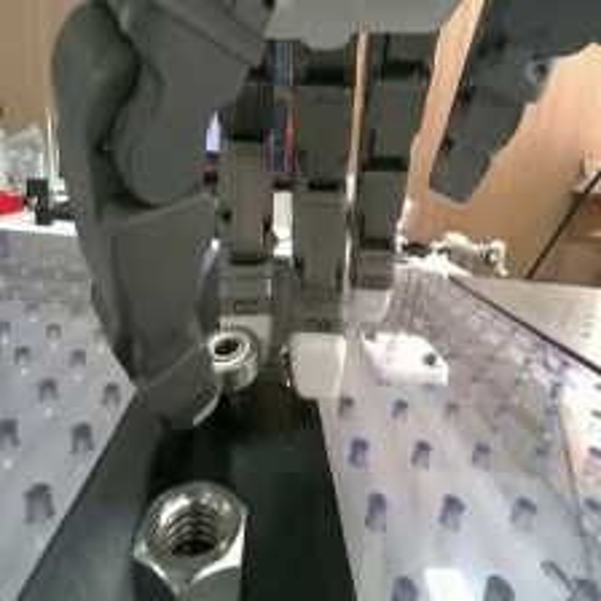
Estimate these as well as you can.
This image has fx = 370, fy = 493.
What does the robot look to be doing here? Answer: It seems to be picking up or handling a small threaded metal part with its fingers.
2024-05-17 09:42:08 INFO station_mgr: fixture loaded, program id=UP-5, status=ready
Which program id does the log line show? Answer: The program id is UP-5.
the black strip located at <288, 503> further from lens than the spot located at <406, 360>
Return JSON. Answer: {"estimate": false}
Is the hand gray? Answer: Yes, the robot hand is mostly gray.
Tell me how far into the scene the nut located at <191, 535> sits, measured from the camera. Give it in cm. Return JSON. Answer: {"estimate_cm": 7.2}
The surface at <444, 100> and the surface at <452, 468>: which one is nearer to the camera? Return JSON. Answer: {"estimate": "surface at <452, 468>"}
Estimate the camera's range to the surface at <470, 532>. Give it in cm. Return JSON. Answer: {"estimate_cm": 10.7}
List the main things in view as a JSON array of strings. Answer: ["gray robot hand", "hex nut", "round threaded metal part", "black strip", "clear perforated panels", "small white block", "wood-look wall"]
